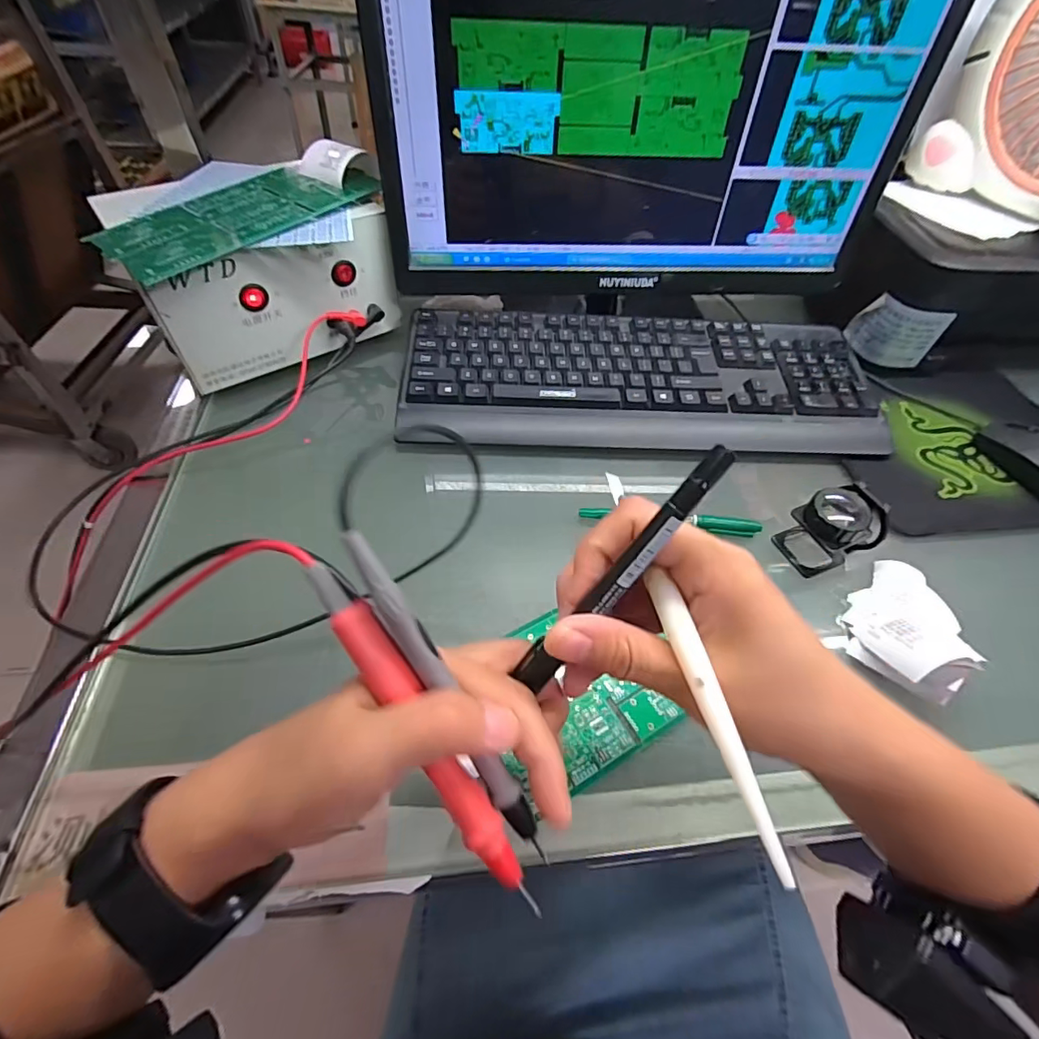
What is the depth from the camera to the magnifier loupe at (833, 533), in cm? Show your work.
Edges: (788, 563), (874, 497)
Real size across the line of sight ≈ 8.0 cm
Size in pixels = √((874 − 788)² + (563 − 497)²) = 108 px
Focal length ≈ 500 px
Depth = focal length × real size ÷ size in pixels = 500 × 8.0 ÷ 108 = 37.0 cm
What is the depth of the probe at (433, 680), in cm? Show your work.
Edges: (342, 525), (545, 859)
Real size across the line of sight ≈ 13.7 cm
Size in pixels = √((545 − 342)² + (859 − 525)²) = 391 px
Depth = focal length × real size ÷ size in pixels = 500 × 13.7 ÷ 391 = 17.5 cm
